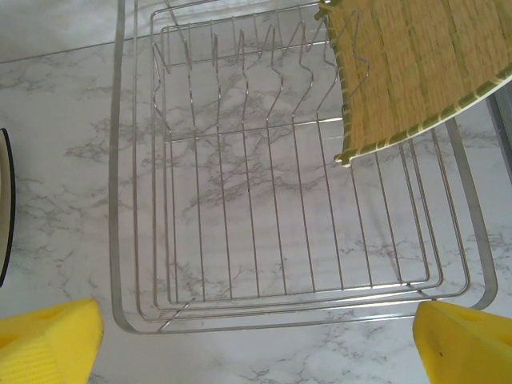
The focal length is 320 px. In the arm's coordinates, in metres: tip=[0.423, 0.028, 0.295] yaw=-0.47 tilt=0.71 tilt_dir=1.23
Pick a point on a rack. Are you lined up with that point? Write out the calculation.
Rack: pixel (242, 231)
Going straight down, the gripper lands at: (285, 291)
Offset right in the picture: about -0.050 m
Offset up in the picture: about 0.070 m
Picture right, in the arm's axes = (cos(yaw), sin(yaw)) = (cos(-0.47), sin(-0.47)) = (0.892, -0.453)
Picture up, in the arm's axes = (-sin(yaw), cos(yaw)) = (0.453, 0.892)
Move = offset right * picture right + offset up * picture up = -0.050 * (0.892, -0.453) + 0.070 * (0.453, 0.892) = (-0.013, 0.085) m
New position = tip + move = (0.423, 0.028) + (-0.013, 0.085) = (0.410, 0.113) m
Distance to move = sqrt((-0.013)^2 + 0.085^2) = 0.086 m
Lined up (within 0.02 m)? 0.086 >= 0.02, so no
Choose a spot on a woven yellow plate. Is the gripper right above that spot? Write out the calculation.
Woven yellow plate: pixel (438, 55)
Going straight down, the gripper lands at: (285, 291)
Offset right in the picture: about 0.137 m
Offset up in the picture: about 0.194 m
Picture right, in the arm's axes = (cos(yaw), sin(yaw)) = (cos(-0.47), sin(-0.47)) = (0.892, -0.453)
Picture up, in the arm's axes = (-sin(yaw), cos(yaw)) = (0.453, 0.892)
Move = offset right * picture right + offset up * picture up = 0.137 * (0.892, -0.453) + 0.194 * (0.453, 0.892) = (0.210, 0.111) m
New position = tip + move = (0.423, 0.028) + (0.210, 0.111) = (0.633, 0.139) m
Distance to move = sqrt(0.210^2 + 0.111^2) = 0.238 m
Lined up (within 0.02 m)? 0.238 >= 0.02, so no
